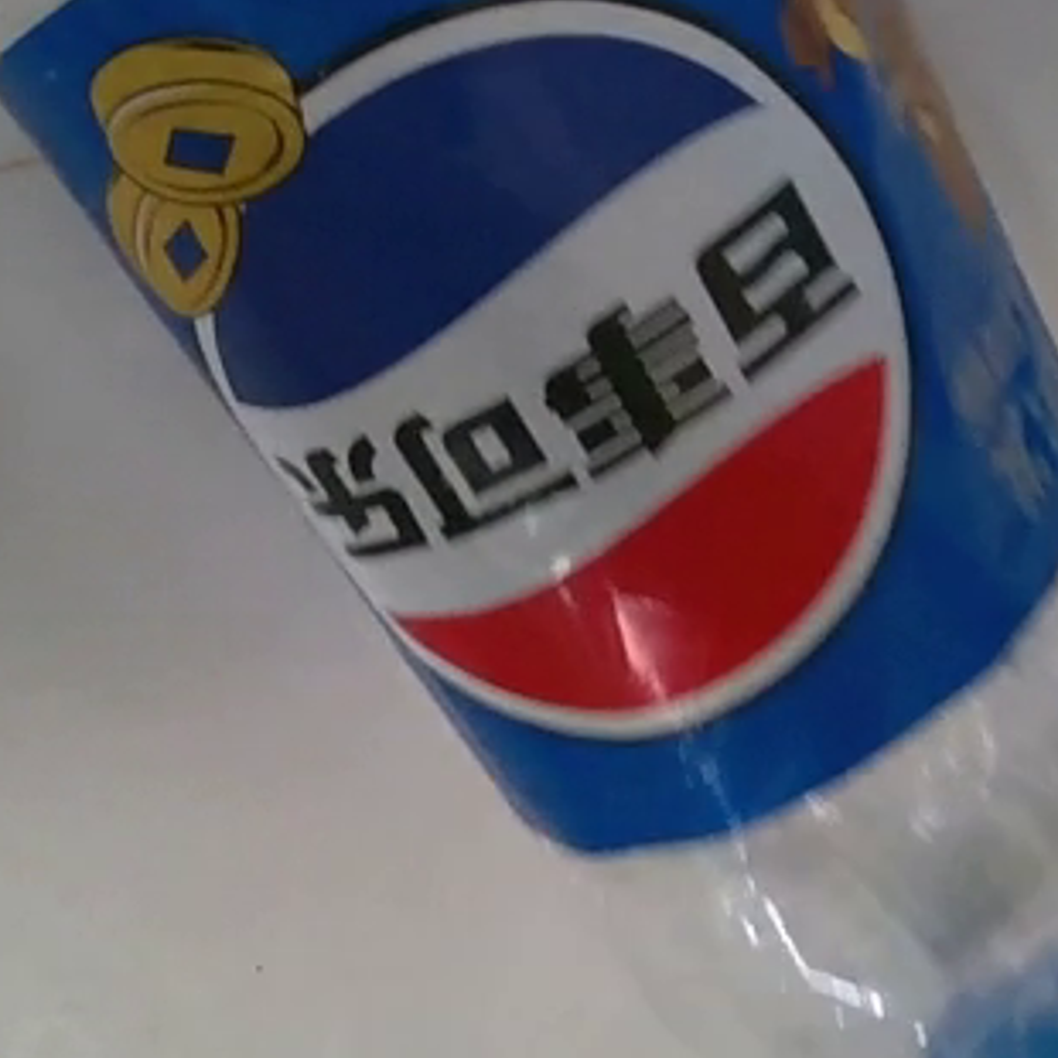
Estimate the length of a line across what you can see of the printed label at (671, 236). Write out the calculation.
Physical size ≈ 5.7 cm
Opposite edges: (298, 502), (924, 58)
Apparent size = √((924 − 298)² + (502 − 58)²) = 767 px
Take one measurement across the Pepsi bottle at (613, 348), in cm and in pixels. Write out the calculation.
Physical size ≈ 5.8 cm
Opposite edges: (332, 551), (947, 109)
Apparent size = √((947 − 332)² + (551 − 109)²) = 757 px
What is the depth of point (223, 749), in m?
0.143
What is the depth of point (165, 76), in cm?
8.2
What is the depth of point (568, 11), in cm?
8.1
